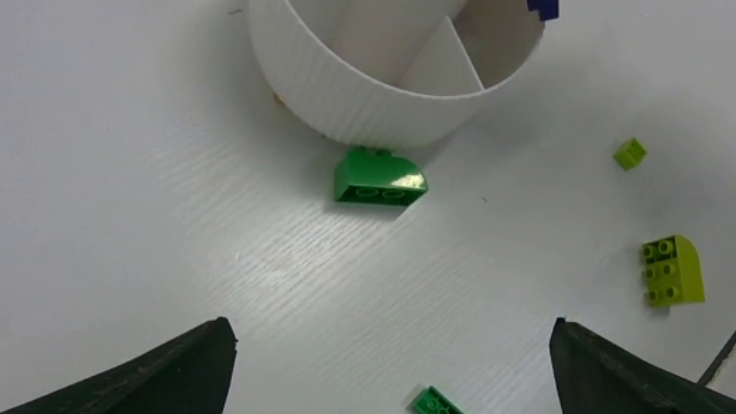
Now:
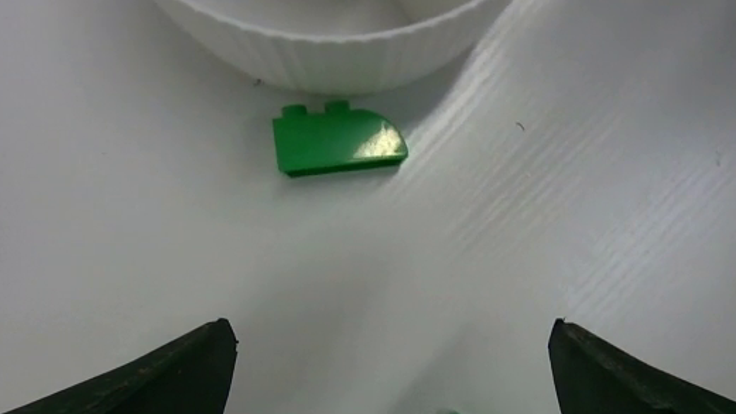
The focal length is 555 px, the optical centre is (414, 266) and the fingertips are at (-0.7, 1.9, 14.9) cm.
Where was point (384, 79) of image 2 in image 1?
[414, 136]
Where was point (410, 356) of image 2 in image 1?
[402, 340]
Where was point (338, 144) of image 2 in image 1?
[383, 175]
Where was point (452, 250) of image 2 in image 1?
[437, 271]
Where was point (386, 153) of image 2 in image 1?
[415, 186]
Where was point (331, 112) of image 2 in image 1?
[379, 155]
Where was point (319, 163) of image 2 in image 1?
[372, 184]
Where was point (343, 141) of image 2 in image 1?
[387, 174]
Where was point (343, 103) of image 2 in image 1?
[387, 151]
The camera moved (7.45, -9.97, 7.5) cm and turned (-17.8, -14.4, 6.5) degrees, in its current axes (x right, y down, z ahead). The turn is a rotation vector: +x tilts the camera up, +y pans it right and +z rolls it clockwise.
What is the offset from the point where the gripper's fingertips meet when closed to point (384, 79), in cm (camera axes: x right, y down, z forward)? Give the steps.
Same point in image 1: (414, 136)
Lens distortion: small
Without the rotation = (414, 136) rotated by (17.8, 14.4, -6.5) degrees = (539, -83)
Disparity in y = -83 - 79 = -162 px
Pixels from centre = -83 - 266 = -349 px
Depth = (focal length * move down - pixels from centre * move ahead) / disparity = (555 * (-9.97) - (-349) * 7.5) / (-162) = (-5533.35 - (-2617.5)) / (-162) = -2915.85 / (-162) = 18.0 cm
Right of the camera = (x - centre x) * depth / focal length = (384 - 414) * 18.0 / 555 = -1.0 cm
Down from the camera = (y - centre y) * depth / focal length = (79 - 266) * 18.0 / 555 = -6.1 cm
From the fingertips = (right, down, depth) - fingertips = (-1.0, -6.1, 18.0) - (-0.7, 1.9, 14.9) = (-0.3, -8.0, 3.1) cm
Between the fingers? no
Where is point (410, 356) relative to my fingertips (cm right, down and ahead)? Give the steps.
Same point in image 1: (402, 340)
Lens distortion: small
Without the rotation = (402, 340) rotated by (17.8, 14.4, -6.5) degrees = (544, 158)
Disparity in y = 158 - 356 = -198 px
Pixels from centre = 158 - 266 = -108 px
Depth = (focal length * move down - pixels from centre * move ahead) / disparity = (555 * (-9.97) - (-108) * 7.5) / (-198) = (-5533.35 - (-810)) / (-198) = -4723.35 / (-198) = 23.9 cm
Right of the camera = (x - centre x) * depth / focal length = (410 - 414) * 23.9 / 555 = -0.2 cm
Down from the camera = (y - centre y) * depth / focal length = (356 - 266) * 23.9 / 555 = 3.9 cm
From the fingertips = (right, down, depth) - fingertips = (-0.2, 3.9, 23.9) - (-0.7, 1.9, 14.9) = (0.5, 2.0, 9.0) cm
Between the fingers? no
